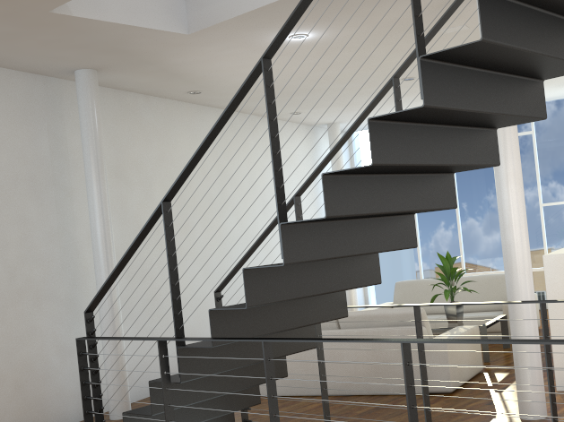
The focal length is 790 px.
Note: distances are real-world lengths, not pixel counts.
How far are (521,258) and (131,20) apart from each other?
2.56 m

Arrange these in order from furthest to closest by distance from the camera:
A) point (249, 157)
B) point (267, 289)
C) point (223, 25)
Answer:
point (249, 157)
point (223, 25)
point (267, 289)

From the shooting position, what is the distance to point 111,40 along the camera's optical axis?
493 cm

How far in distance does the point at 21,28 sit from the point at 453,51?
280 centimetres

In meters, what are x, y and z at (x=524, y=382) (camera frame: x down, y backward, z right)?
(0.92, -4.15, 1.30)

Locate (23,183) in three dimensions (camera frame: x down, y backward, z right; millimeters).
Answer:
(-180, -5415, -1691)

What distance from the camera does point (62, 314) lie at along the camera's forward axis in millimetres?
5571

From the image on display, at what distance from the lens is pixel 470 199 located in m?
9.48

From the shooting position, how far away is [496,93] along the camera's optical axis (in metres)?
3.01

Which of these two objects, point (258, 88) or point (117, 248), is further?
point (258, 88)

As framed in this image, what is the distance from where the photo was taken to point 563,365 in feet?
15.5

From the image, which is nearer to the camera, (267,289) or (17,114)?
(267,289)

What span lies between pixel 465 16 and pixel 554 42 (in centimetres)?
226

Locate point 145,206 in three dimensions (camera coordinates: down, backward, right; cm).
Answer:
(-3, -648, -108)

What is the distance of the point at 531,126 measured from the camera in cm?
912

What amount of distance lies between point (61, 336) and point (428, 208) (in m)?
3.10

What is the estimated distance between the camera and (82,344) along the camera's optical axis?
4.16 m

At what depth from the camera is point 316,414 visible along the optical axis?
491 cm

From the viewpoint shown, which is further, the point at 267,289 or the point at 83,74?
the point at 83,74

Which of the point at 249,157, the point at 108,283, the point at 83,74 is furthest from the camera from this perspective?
the point at 249,157

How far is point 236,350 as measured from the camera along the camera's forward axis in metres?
3.90

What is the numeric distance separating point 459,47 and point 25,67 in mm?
3665

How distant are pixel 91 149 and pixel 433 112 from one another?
10.9ft
